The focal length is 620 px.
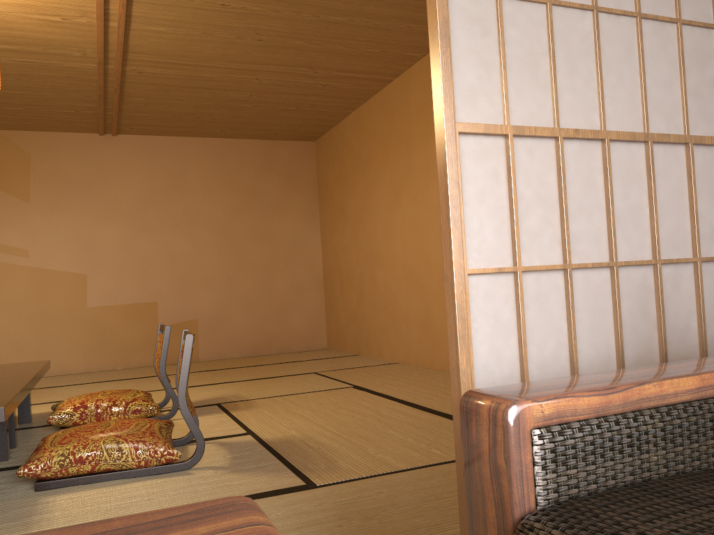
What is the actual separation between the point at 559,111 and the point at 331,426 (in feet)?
6.58

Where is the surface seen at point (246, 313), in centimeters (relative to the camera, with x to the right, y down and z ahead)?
(-126, 38, 704)

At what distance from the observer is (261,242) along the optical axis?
7.14 metres

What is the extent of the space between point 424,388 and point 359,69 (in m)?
2.68

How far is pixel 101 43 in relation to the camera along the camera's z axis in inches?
167

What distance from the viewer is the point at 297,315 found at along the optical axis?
7270mm

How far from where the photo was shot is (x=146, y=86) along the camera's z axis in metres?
5.18

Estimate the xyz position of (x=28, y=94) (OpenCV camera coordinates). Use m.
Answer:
(-2.77, -1.57, 5.21)

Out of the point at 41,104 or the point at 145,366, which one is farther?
the point at 145,366

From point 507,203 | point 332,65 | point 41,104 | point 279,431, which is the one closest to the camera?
point 507,203

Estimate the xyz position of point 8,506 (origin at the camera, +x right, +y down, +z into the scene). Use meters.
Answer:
(-1.22, 0.79, 2.16)

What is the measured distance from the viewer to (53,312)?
6294 mm

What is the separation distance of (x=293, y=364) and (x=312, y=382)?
4.16 ft

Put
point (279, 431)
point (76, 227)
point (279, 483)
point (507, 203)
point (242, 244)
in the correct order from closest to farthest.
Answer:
point (279, 483) < point (507, 203) < point (279, 431) < point (76, 227) < point (242, 244)

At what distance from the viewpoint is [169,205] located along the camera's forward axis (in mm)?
6770

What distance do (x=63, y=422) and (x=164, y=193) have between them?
390 cm

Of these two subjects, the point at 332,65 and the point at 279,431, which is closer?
the point at 279,431

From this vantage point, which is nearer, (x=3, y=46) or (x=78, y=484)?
(x=78, y=484)

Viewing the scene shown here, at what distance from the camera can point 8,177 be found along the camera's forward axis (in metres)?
6.19

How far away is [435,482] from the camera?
84.1 inches

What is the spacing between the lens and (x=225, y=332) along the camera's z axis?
6.95 m

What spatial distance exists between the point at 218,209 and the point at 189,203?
0.32m

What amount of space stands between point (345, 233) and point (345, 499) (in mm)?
4815
